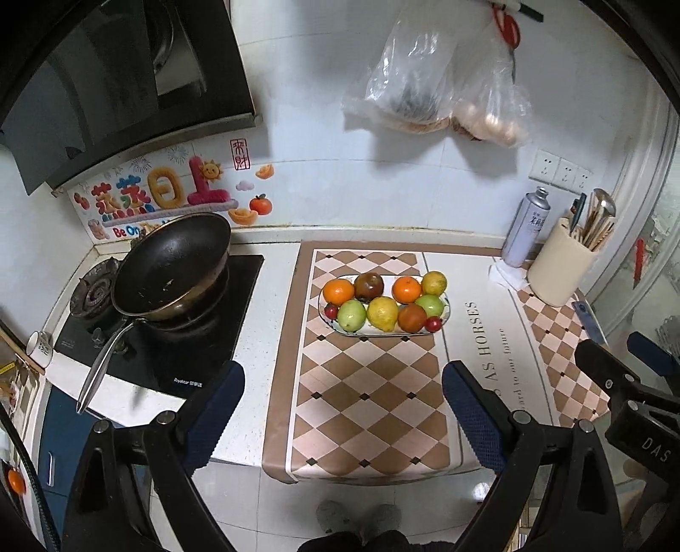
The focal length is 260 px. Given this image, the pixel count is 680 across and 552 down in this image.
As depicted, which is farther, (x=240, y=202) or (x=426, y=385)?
(x=240, y=202)

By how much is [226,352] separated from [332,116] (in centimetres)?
53.1

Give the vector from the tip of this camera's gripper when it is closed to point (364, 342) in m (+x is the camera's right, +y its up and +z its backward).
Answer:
(0.045, -0.072, -0.366)

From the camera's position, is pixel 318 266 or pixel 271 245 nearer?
pixel 318 266

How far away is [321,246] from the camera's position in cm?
69.0

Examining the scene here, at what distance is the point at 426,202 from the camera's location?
615mm

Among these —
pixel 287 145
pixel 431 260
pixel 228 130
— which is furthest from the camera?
pixel 431 260

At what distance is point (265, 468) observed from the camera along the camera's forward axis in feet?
1.105

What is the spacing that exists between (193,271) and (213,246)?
0.271ft

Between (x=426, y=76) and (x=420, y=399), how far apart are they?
1.820 ft

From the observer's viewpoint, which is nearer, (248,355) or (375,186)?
(248,355)

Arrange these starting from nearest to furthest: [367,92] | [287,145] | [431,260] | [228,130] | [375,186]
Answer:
[367,92] < [228,130] < [287,145] < [375,186] < [431,260]

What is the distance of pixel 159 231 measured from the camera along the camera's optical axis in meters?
0.536

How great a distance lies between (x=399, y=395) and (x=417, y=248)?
0.410 m

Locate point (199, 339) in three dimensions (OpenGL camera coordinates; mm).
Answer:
(-303, -109, -487)

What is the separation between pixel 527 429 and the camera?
0.194ft

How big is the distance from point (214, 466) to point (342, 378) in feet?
3.366

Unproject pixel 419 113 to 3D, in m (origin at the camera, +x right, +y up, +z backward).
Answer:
(0.133, 0.299, -0.357)

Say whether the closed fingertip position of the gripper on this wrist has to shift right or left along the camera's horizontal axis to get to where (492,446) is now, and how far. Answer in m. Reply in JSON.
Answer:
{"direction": "right", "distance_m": 0.051}

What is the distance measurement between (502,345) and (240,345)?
0.553 m

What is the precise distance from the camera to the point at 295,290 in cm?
58.7

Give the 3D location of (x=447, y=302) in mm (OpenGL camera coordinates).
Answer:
(228, -31, -527)

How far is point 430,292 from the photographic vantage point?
51.3cm

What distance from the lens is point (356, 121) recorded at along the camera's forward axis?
467 millimetres

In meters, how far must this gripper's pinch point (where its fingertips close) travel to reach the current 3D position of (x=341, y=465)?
0.323

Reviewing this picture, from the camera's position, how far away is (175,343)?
1.567 feet

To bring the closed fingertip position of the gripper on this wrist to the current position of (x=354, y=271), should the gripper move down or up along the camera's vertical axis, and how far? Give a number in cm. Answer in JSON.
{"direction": "up", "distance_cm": 7.4}
